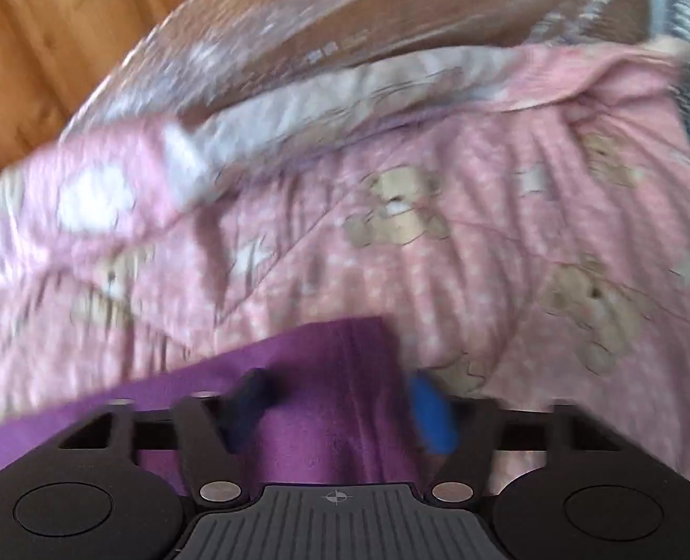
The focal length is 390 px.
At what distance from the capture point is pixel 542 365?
0.175 m

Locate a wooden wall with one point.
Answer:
(5, 62)

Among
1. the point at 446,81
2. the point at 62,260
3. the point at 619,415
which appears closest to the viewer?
the point at 619,415

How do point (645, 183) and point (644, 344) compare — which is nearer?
point (644, 344)

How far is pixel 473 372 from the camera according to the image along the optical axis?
178mm

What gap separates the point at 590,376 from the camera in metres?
0.168

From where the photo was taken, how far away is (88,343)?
18.5cm

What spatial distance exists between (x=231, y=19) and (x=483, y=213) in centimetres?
19.2

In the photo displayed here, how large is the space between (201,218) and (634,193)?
28.6 centimetres

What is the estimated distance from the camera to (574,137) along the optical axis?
24.0cm

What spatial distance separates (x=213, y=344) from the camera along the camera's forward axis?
0.190 m

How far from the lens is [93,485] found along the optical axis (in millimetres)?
51

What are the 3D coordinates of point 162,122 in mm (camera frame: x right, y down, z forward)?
(-110, -97, 205)

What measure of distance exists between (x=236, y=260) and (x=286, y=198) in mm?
51

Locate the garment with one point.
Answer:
[322, 377]

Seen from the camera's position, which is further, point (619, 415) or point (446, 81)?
point (446, 81)

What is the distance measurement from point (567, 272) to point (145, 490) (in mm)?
224

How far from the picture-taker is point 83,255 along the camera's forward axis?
0.188 metres

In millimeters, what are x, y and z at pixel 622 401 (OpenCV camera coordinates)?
(144, 61, 158)
